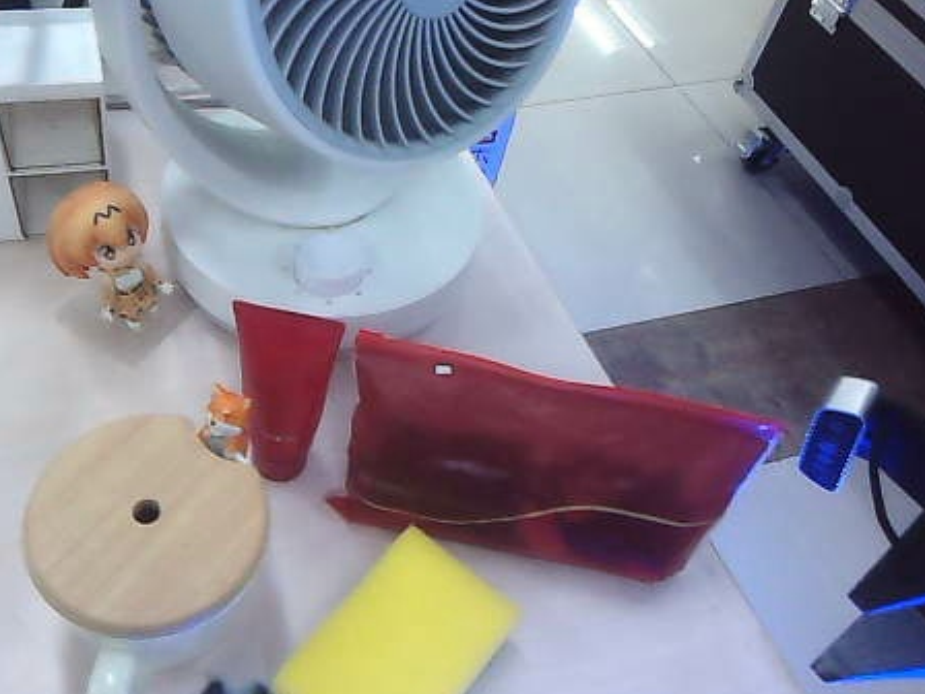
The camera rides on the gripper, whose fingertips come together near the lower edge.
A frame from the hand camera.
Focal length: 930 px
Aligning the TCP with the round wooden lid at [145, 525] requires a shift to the left.
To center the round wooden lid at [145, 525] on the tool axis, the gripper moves 71 mm left and 194 mm down.
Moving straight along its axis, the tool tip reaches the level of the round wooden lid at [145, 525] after 242 mm.
